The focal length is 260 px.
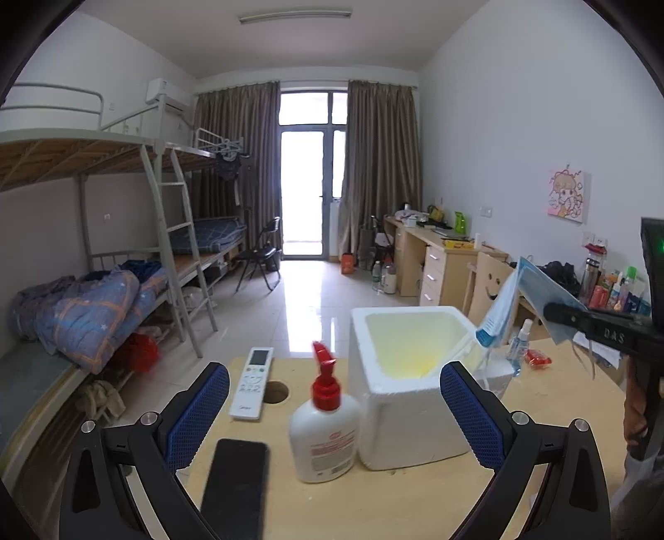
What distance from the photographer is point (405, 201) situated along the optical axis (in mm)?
3388

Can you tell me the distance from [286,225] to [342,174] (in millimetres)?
1114

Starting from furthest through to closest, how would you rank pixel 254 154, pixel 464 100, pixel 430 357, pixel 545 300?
pixel 254 154 > pixel 464 100 > pixel 430 357 > pixel 545 300

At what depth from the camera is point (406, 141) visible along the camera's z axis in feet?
10.089

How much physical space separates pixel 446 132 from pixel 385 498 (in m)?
3.214

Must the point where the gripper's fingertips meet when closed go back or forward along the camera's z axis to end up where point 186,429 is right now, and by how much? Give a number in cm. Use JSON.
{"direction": "back", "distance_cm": 6.4}

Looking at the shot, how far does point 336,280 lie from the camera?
308.8 cm

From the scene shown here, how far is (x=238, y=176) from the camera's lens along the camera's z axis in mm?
2806

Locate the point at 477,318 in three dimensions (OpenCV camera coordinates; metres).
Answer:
(0.735, 0.148, 1.147)

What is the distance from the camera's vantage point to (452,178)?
2.389 metres

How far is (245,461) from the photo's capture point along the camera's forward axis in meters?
0.269

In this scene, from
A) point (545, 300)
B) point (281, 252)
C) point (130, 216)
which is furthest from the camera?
point (281, 252)

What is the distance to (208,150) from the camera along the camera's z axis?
217.8cm

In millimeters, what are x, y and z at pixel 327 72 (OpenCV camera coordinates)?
(-81, -3136, 2697)

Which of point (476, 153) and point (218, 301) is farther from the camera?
point (218, 301)

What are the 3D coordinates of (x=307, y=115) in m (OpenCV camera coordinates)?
(-0.378, -2.540, 3.091)

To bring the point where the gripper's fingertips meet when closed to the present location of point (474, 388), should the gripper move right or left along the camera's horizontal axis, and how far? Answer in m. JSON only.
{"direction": "right", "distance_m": 0.055}

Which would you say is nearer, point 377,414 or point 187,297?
point 377,414

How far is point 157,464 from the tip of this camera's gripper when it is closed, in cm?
9.9

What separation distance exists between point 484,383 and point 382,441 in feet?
0.412

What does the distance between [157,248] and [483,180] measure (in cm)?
267.1

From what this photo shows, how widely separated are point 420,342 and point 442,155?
9.736ft

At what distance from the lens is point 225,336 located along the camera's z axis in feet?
6.097

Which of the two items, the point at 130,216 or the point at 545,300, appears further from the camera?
the point at 130,216

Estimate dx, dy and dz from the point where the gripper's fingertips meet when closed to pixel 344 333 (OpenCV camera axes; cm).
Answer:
(9.1, 31.1, 187.4)

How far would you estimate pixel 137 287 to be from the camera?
114.0cm

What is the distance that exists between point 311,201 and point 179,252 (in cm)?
200.7
